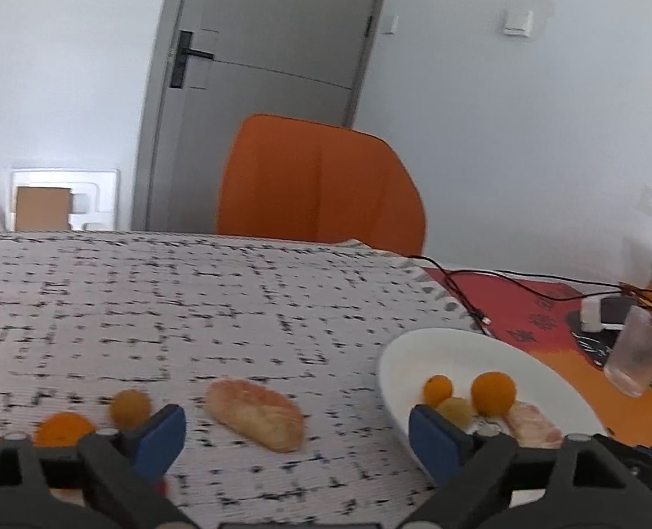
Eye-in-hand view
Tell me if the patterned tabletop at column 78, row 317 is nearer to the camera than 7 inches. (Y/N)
N
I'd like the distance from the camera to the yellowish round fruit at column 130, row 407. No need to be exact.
8 inches
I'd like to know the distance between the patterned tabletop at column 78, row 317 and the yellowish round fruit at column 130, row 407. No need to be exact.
5 inches
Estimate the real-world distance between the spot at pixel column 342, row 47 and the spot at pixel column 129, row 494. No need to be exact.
74 inches
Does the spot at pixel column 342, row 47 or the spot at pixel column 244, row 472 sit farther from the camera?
The spot at pixel column 342, row 47
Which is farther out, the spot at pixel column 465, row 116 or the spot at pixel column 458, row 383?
The spot at pixel column 465, row 116
